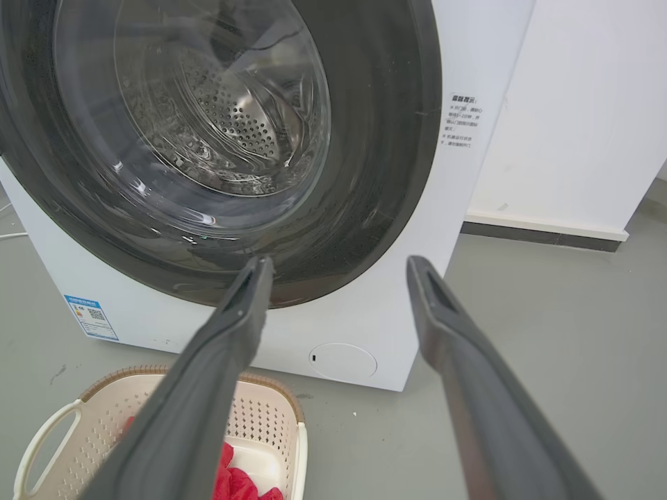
Which one is closer up, the surface at [381, 347] or the surface at [413, 157]? the surface at [413, 157]
Which one is closer up, the surface at [297, 25] or the surface at [153, 142]? the surface at [297, 25]
Which one is closer up, the surface at [9, 250] or the surface at [102, 112]? the surface at [102, 112]
The surface at [413, 157] from the surface at [381, 347], distance? No need to be exact. Spell it out. thirteen inches
what is distance of the surface at [327, 399] to the camera
No need to be exact. Spell it out. twenty-four inches
